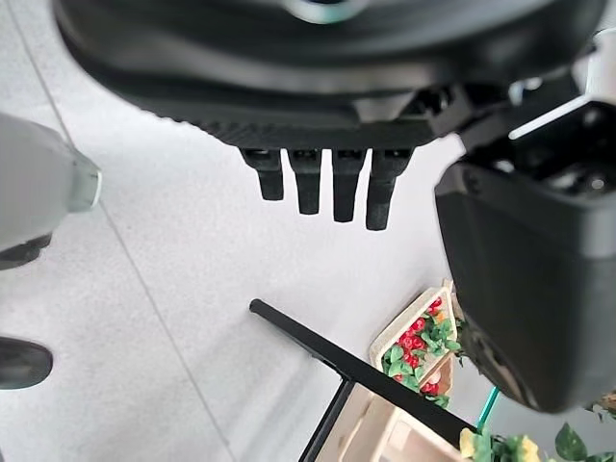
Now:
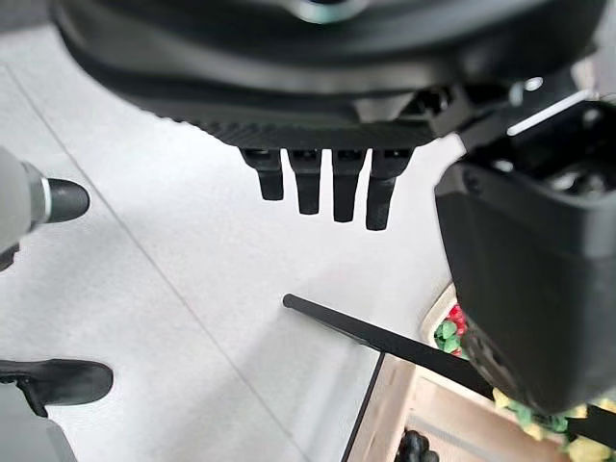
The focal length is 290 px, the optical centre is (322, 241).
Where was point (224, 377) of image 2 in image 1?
[173, 377]
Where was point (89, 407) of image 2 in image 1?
[18, 393]
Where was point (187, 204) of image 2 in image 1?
[173, 190]
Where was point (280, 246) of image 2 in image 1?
[258, 250]
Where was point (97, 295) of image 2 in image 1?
[52, 270]
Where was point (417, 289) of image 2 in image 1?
[373, 311]
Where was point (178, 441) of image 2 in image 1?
[110, 439]
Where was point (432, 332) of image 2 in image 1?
[381, 354]
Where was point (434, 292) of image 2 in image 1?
[387, 316]
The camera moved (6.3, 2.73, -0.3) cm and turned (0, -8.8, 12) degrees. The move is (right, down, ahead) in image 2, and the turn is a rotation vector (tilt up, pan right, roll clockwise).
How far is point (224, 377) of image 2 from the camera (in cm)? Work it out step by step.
Match in image 1: (173, 377)
Lens distortion: small
Without the rotation = (173, 377) rotated by (0, 8.8, -12) degrees = (254, 391)
Parallax in x = 254 - 224 = 30 px
Pixels from centre = 254 - 322 = -68 px
Depth = (focal length * move right - pixels from centre * move ahead) / parallax = (290 * 6.3 - (-68) * (-0.3)) / 30 = (1827 - 20.4) / 30 = 1806.6 / 30 = 60.2 cm
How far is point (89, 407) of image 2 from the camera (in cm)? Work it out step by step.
Match in image 1: (18, 393)
Lens distortion: too large to triangulate
Depth ≈ 46.9 cm
